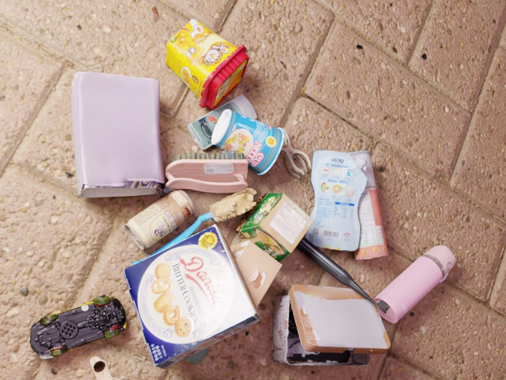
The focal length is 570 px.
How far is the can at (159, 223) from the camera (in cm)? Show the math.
Opposite edges: (131, 239), (190, 197)
Physical size across the line of sight ≈ 12.7 cm
Size in the image = √((190 − 131)² + (239 − 197)²) = 72 px
Distance from the camera = focal length × physical size ÷ size in the image = 570 × 12.7 ÷ 72 = 100.5 cm
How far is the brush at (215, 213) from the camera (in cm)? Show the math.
Opposite edges: (148, 257), (253, 207)
Physical size across the line of sight ≈ 20.8 cm
Size in the image = √((253 − 148)² + (257 − 207)²) = 116 px
Distance from the camera = focal length × physical size ÷ size in the image = 570 × 20.8 ÷ 116 = 102.2 cm
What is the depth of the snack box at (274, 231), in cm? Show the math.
Opposite edges: (292, 200), (257, 246)
Physical size across the line of sight ≈ 10.6 cm
Size in the image = √((292 − 257)² + (246 − 200)²) = 58 px
Distance from the camera = focal length × physical size ÷ size in the image = 570 × 10.6 ÷ 58 = 104.2 cm
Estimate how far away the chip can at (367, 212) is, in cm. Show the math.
Opposite edges: (366, 150), (372, 259)
Physical size across the line of sight ≈ 21.9 cm
Size in the image = √((372 − 366)² + (259 − 150)²) = 109 px
Distance from the camera = focal length × physical size ÷ size in the image = 570 × 21.9 ÷ 109 = 114.5 cm
